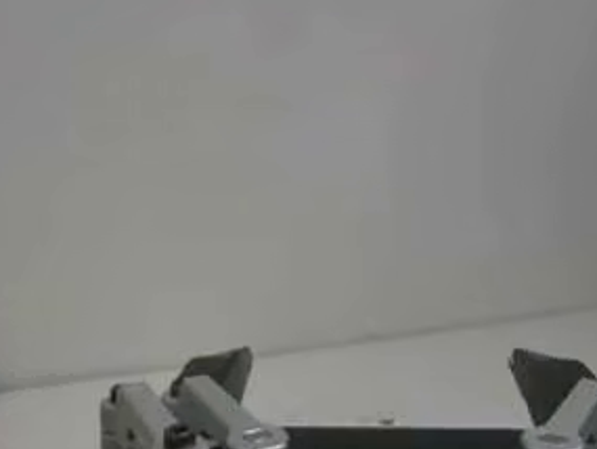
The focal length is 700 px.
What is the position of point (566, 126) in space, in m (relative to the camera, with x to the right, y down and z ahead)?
(0.257, -0.093, 0.644)

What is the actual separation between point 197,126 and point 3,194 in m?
0.178

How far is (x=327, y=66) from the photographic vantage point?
23.99 inches

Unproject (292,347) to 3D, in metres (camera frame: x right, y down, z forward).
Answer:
(-0.005, 0.116, 0.667)

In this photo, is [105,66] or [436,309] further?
[436,309]

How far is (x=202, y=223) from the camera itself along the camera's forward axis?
2.076 ft

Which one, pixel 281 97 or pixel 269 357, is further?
pixel 269 357

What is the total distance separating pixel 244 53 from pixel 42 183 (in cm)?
20.7

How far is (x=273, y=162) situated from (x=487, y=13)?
23.5 centimetres

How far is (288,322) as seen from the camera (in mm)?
660

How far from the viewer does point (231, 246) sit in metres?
0.639

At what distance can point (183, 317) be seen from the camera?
651mm

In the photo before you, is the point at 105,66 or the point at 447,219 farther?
the point at 447,219

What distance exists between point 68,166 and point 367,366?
31.4 centimetres

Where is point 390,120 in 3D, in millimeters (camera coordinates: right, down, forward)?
(85, -94, 626)

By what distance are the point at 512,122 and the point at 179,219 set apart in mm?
320

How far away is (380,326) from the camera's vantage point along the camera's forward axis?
0.671m

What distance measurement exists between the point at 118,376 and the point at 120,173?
0.189 meters

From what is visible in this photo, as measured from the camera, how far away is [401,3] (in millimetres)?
602

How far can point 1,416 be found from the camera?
0.608 meters

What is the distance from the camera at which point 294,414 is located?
552 mm
